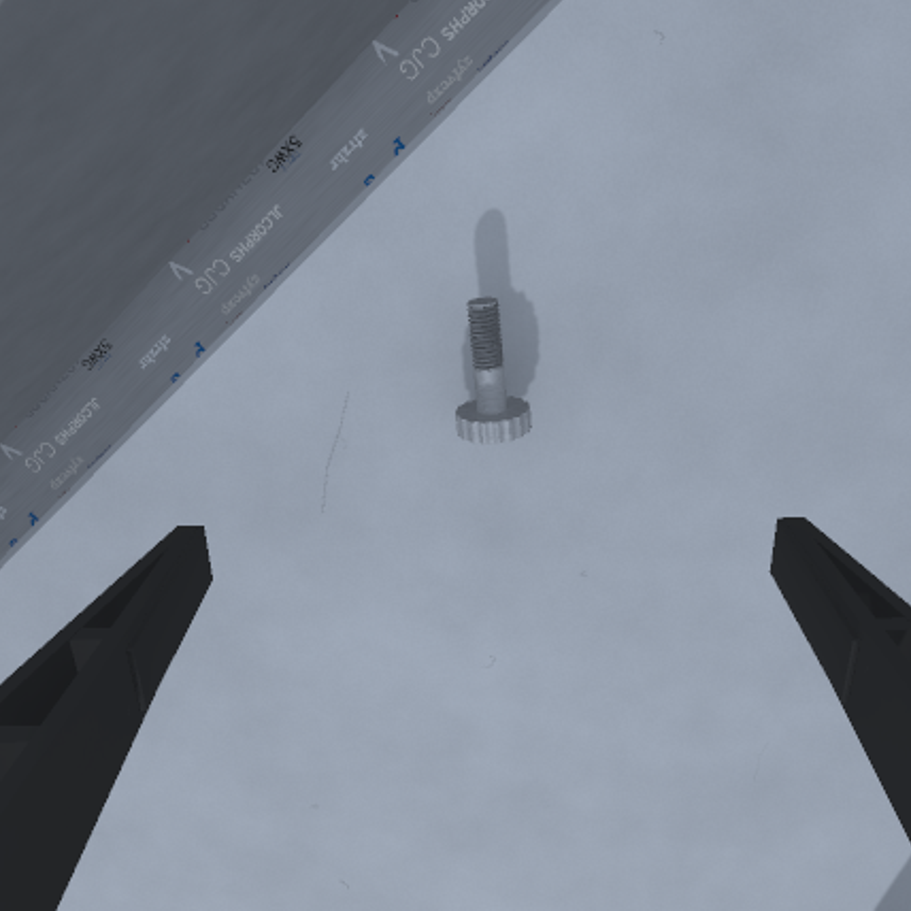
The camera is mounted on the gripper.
The gap between the jaw tips and the bolt located at [490, 388] is about 7.6 cm.
Of the surface at [616, 846] and the surface at [852, 343], the manipulator's fingertips sit nearer to the surface at [852, 343].
Along where the gripper points, the separation between its tips and the surface at [805, 909] is 7.7 cm.
Taken left-right from the claw, the surface at [805, 909] is located 10.8 cm to the right.
